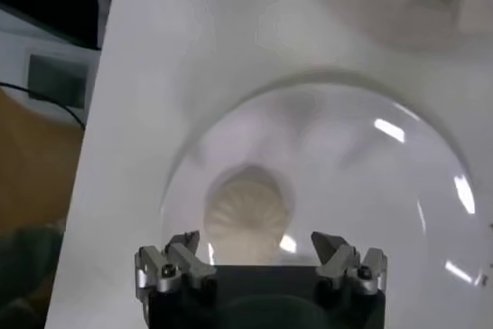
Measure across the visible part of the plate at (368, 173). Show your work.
Real span ≈ 30.6 cm
Edge pixels: (197, 141), (486, 251)
Span in the image = √((486 − 197)² + (251 − 141)²) = 309 px
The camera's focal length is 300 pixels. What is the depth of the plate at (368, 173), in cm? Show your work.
Depth = focal length × real span ÷ span in the image = 300 × 30.6 ÷ 309 = 29.7 cm
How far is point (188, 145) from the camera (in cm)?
30.9
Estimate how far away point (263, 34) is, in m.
0.307
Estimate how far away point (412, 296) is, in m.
0.309
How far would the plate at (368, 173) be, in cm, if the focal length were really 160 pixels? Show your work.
Depth = focal length × real span ÷ span in the image = 160 × 30.6 ÷ 309 = 15.8 cm
